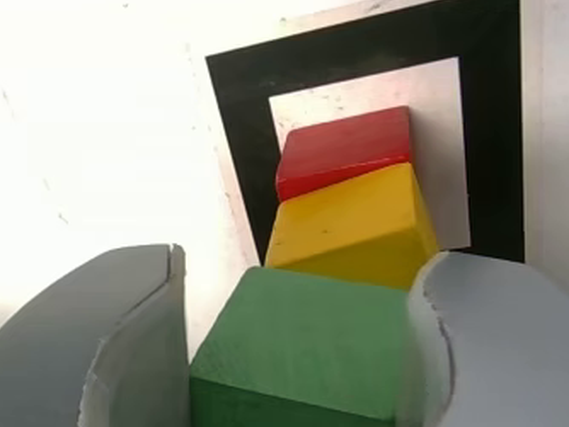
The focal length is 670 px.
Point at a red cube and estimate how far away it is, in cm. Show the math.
Pixel: (333, 152)
Endpoints: (278, 169), (408, 127)
Size in the image = sqrt((408 - 278)**2 + (169 - 127)**2) = 137 px
Physical size ~ 4.2 cm
Depth = focal length * physical size / size in the image = 670 * 4.2 / 137 = 20.5 cm
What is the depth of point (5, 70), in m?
0.24
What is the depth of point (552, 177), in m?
0.22
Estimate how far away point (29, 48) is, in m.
0.24
